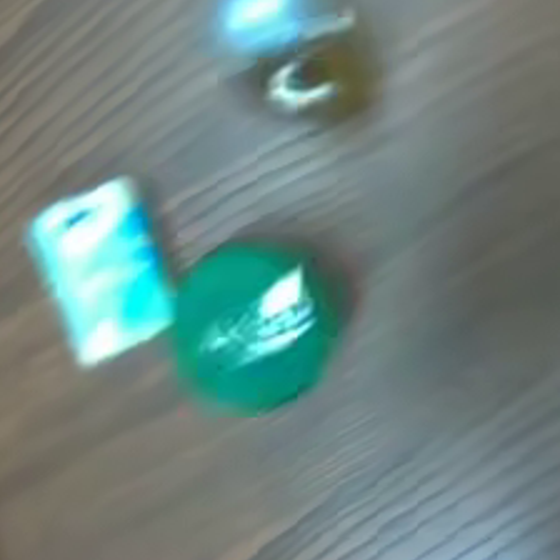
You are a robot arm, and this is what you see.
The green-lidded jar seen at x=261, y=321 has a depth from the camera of 12 inches.
